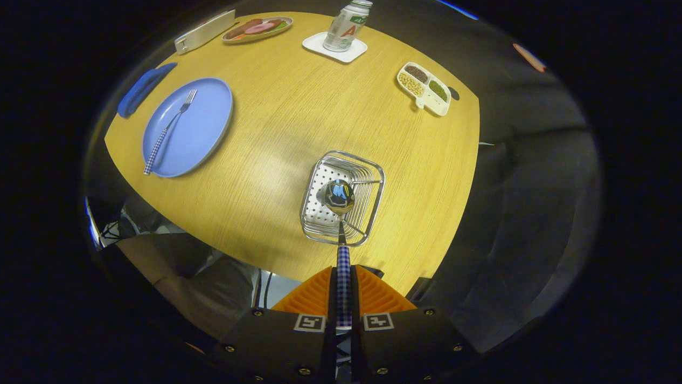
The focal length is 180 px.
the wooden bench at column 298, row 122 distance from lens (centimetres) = 25.7
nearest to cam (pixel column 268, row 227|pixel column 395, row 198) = pixel column 268, row 227
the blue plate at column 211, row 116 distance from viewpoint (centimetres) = 20.8
